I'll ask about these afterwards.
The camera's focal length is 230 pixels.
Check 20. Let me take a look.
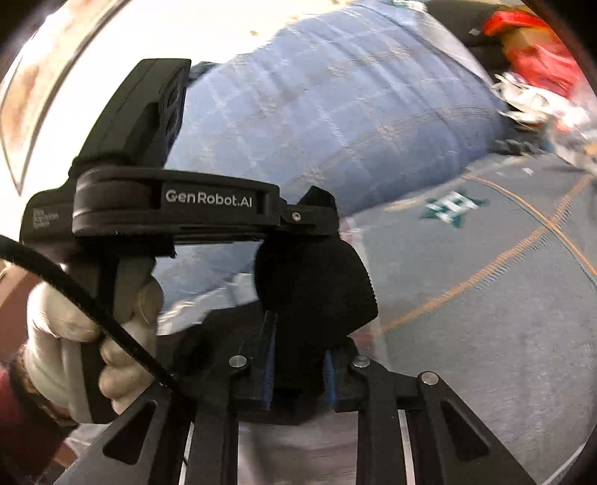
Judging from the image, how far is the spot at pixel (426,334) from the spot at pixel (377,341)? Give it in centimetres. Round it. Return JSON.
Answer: {"result_cm": 4}
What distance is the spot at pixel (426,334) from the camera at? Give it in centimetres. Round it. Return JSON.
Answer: {"result_cm": 16}
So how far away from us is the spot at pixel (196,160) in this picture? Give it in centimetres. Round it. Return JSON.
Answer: {"result_cm": 42}
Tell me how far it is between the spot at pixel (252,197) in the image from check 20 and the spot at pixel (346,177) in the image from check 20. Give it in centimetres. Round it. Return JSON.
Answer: {"result_cm": 35}
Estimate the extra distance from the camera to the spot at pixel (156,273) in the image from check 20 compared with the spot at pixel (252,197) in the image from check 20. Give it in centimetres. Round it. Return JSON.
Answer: {"result_cm": 43}
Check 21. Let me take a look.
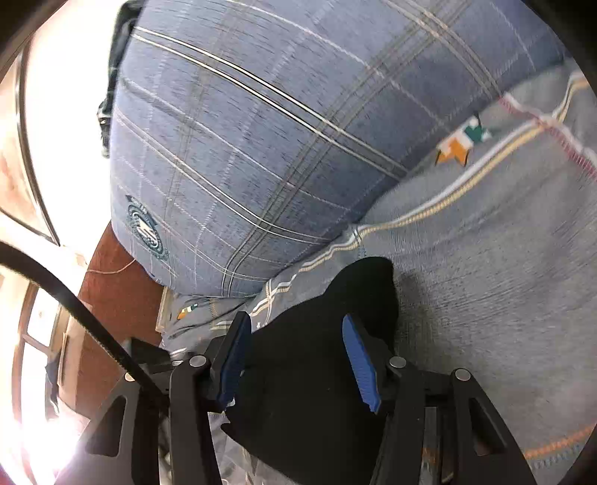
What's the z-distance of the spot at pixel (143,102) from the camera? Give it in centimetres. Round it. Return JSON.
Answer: {"result_cm": 22}
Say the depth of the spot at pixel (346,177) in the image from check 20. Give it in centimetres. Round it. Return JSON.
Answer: {"result_cm": 38}
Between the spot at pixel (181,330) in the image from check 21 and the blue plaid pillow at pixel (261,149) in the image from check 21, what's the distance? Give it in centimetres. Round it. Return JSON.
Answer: {"result_cm": 49}
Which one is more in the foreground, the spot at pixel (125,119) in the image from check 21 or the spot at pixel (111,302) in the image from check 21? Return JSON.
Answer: {"result": "spot at pixel (125,119) in the image from check 21"}
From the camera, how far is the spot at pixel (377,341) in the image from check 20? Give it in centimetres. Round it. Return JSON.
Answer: {"result_cm": 19}
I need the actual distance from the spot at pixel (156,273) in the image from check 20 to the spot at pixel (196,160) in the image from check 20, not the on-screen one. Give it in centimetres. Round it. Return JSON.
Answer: {"result_cm": 30}
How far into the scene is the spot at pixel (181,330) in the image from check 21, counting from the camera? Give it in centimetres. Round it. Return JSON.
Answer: {"result_cm": 52}
